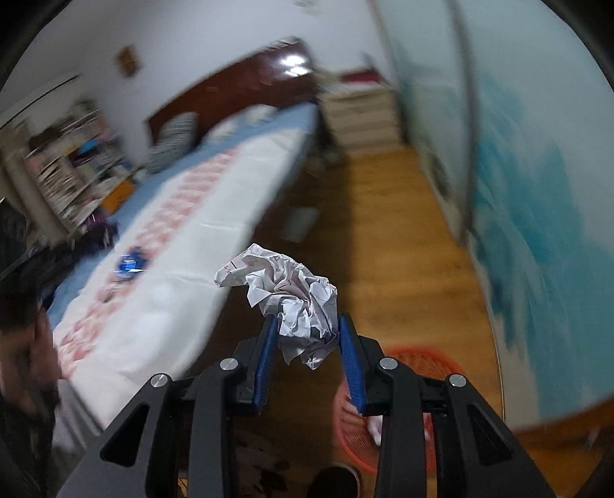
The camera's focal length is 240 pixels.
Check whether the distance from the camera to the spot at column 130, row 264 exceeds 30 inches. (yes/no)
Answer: No.
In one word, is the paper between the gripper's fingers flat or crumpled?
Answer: Crumpled
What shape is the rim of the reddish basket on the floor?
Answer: The rim of the basket is round.
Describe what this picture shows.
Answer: A black and blue gripper holds a crumpled piece of white paper in a bedroom, with a bed on the left and a reddish basket on the wooden floor below.
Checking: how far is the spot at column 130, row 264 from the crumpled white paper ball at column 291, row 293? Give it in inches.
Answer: Around 23.9 inches.
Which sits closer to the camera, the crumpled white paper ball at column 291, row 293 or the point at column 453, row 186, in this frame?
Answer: The crumpled white paper ball at column 291, row 293 is in front.
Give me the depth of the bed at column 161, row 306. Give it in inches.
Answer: 13.5 inches from the camera.
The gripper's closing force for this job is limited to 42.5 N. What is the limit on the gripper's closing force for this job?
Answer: The closing force is limited to 42.5 N.
